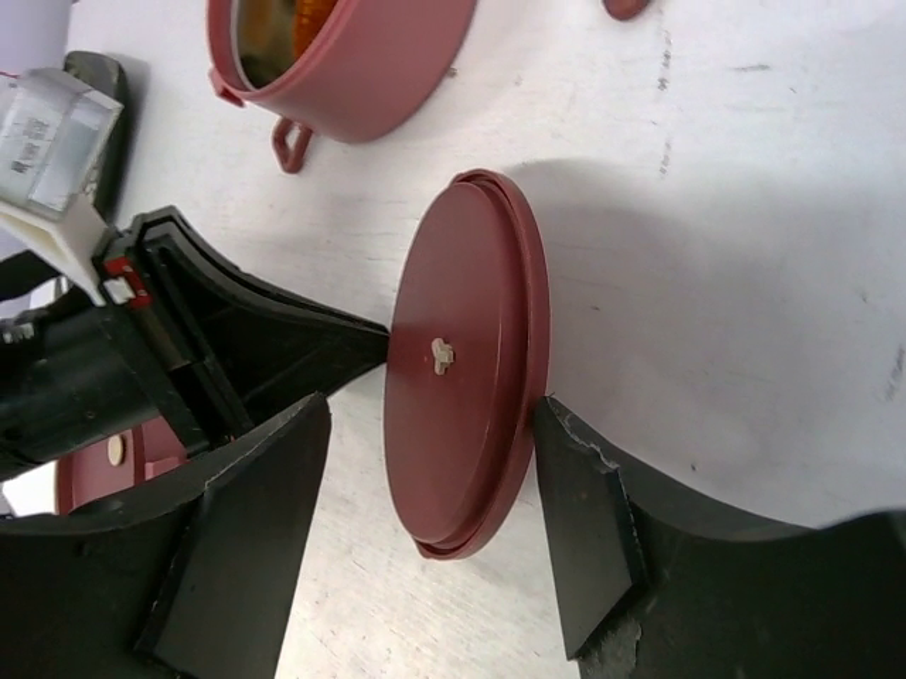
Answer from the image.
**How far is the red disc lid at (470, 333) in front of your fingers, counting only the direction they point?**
3.5 centimetres ahead.

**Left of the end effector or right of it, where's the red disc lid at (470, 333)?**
That's right.

